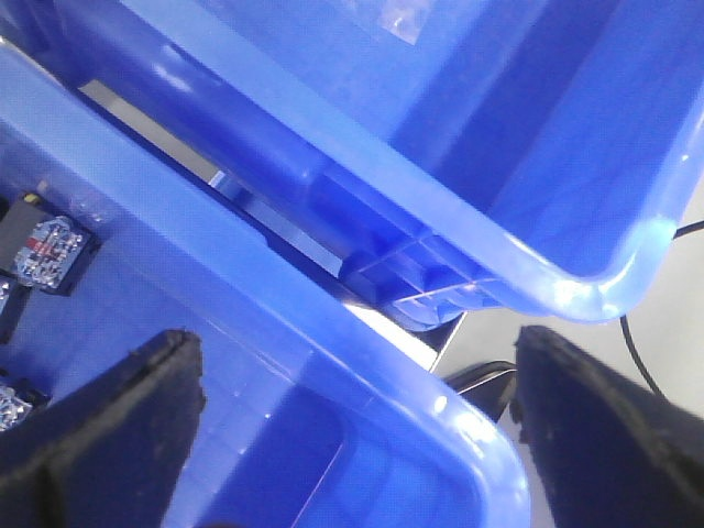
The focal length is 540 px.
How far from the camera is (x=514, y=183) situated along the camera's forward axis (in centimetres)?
34.1

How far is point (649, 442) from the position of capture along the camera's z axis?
0.073m

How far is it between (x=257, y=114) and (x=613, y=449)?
0.434 feet

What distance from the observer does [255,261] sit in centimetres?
15.2

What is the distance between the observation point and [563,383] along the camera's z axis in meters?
0.095

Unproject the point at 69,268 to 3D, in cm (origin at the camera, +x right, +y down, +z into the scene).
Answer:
(-13.4, 1.3, 25.9)

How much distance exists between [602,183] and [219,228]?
0.162 metres

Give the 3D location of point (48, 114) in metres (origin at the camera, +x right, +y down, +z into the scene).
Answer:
(-0.081, -0.034, 0.146)

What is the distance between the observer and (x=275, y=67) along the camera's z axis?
0.165 m

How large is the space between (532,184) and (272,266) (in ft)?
0.664

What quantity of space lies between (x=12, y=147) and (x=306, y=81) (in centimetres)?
20.0

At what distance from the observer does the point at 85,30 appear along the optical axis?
0.177 m

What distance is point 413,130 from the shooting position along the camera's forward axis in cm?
34.5

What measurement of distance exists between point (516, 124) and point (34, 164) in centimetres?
28.6

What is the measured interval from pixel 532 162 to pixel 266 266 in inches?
9.27

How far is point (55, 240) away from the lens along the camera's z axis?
0.835 feet

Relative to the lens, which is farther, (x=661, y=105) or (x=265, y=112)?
(x=661, y=105)

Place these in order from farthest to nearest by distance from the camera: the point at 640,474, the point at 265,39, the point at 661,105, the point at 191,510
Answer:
1. the point at 265,39
2. the point at 191,510
3. the point at 661,105
4. the point at 640,474

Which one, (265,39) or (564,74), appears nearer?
(265,39)

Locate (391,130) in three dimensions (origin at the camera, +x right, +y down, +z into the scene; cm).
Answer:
(2.4, -7.0, 34.2)

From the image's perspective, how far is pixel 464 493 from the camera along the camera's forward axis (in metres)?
0.167

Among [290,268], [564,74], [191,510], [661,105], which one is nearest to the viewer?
[290,268]

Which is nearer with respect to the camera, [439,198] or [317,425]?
[439,198]
